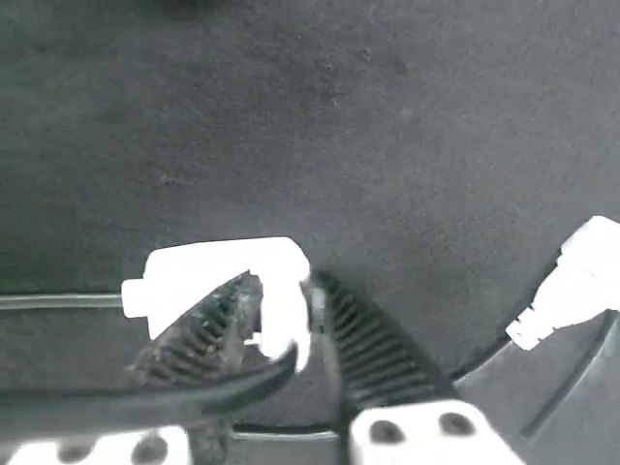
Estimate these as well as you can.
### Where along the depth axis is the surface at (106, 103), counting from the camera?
About 121 mm

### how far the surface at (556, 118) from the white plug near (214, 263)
About 120 mm

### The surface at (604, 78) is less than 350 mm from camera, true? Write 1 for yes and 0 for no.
1

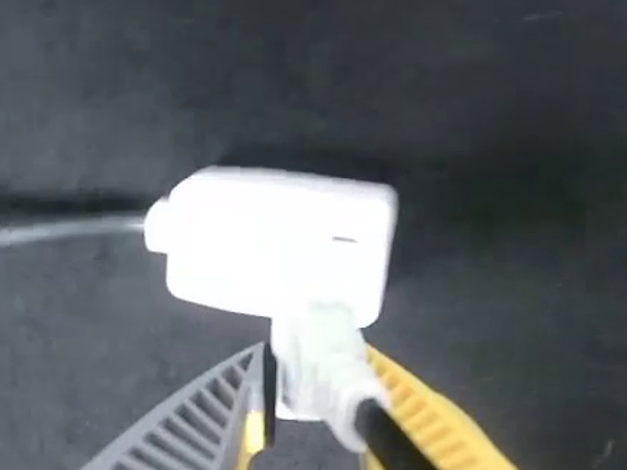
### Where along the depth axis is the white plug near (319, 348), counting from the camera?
About 119 mm

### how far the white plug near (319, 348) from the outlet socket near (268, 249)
About 33 mm

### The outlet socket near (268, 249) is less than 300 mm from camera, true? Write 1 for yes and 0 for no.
1

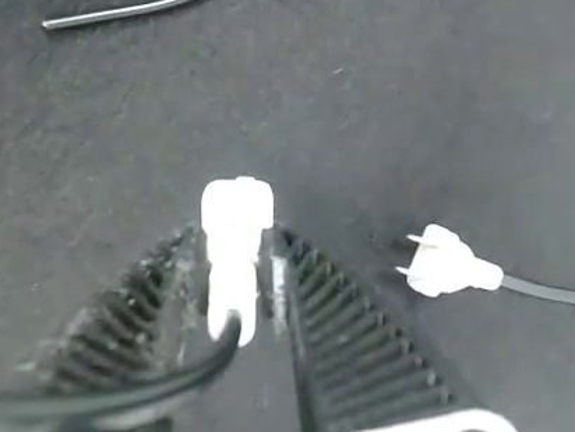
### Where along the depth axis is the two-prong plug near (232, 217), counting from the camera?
About 132 mm

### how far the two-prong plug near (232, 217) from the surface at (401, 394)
About 55 mm

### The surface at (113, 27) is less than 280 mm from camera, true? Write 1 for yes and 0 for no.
1

